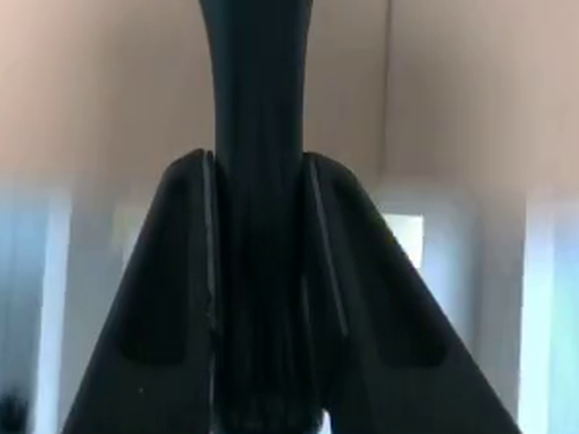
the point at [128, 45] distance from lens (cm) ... 17
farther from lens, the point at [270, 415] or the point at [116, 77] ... point at [116, 77]
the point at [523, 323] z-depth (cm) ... 44
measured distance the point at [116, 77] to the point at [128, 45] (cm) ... 1
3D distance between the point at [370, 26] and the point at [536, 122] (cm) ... 5
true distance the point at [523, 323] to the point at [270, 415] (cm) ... 36
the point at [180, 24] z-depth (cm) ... 17
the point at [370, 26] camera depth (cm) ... 17
